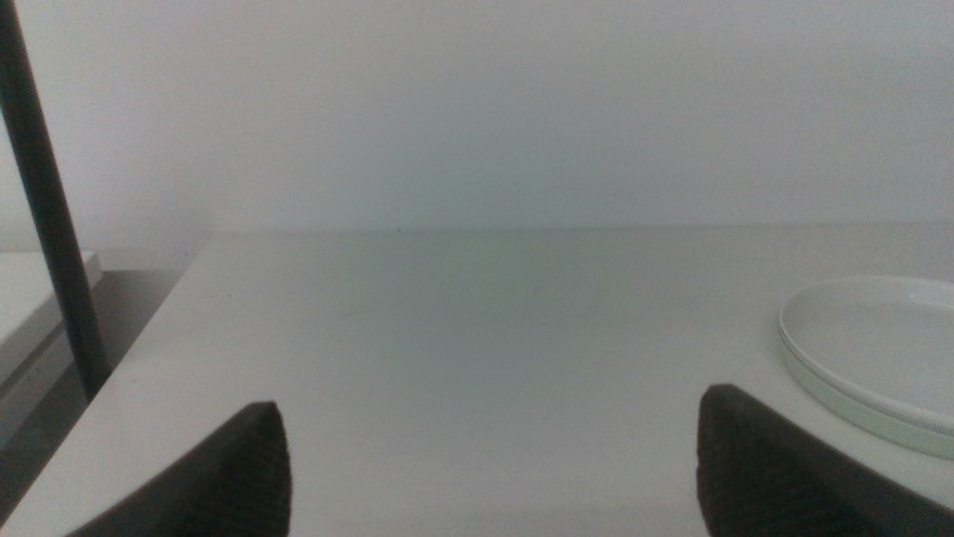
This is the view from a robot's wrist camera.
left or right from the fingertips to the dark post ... Left.
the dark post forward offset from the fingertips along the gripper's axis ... 277 millimetres.
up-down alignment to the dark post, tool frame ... 27 millimetres up.
